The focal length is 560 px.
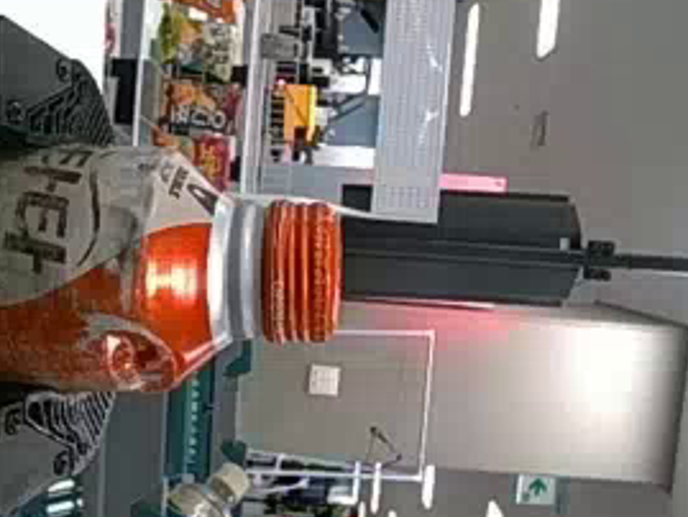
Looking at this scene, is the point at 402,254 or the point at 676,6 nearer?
the point at 402,254

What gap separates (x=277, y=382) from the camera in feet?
7.809

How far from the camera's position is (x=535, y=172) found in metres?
4.352

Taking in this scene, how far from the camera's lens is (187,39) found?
1500 millimetres

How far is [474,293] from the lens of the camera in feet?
5.603

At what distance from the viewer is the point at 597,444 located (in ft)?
7.986

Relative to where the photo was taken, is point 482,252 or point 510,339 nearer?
point 482,252

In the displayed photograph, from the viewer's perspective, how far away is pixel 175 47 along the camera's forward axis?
1486 millimetres

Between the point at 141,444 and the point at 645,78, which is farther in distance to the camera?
the point at 645,78

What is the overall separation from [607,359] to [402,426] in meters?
0.921

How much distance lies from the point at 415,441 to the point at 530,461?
50.9 cm

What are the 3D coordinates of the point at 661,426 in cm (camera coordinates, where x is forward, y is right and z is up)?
(243.6, 136.6, -72.5)

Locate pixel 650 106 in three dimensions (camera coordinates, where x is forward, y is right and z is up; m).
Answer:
(2.943, 1.583, 0.787)

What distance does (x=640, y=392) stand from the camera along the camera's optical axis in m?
2.429

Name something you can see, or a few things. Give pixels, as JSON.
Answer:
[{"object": "clear bottle", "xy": [205, 510]}, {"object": "orange bottle", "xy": [180, 270]}]

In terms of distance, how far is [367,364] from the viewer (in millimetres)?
2392

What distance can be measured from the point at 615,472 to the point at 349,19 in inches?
314.26

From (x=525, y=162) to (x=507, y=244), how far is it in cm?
321.3
